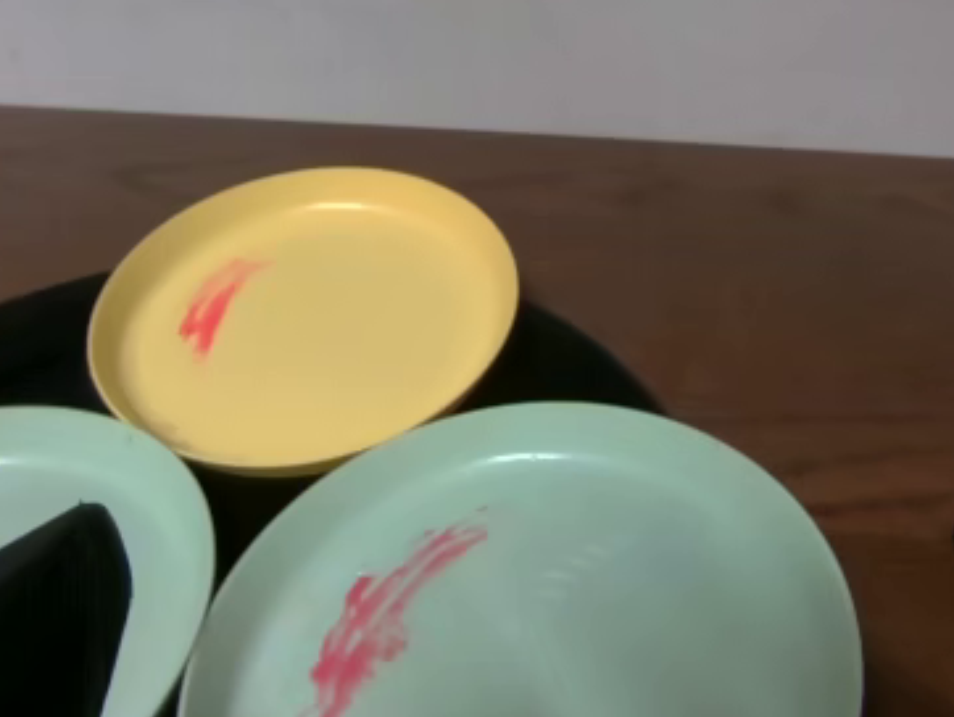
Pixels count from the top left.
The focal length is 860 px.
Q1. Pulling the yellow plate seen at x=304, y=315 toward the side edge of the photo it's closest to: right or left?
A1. left

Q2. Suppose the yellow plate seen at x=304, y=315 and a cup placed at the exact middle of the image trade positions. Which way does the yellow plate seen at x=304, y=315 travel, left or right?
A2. right

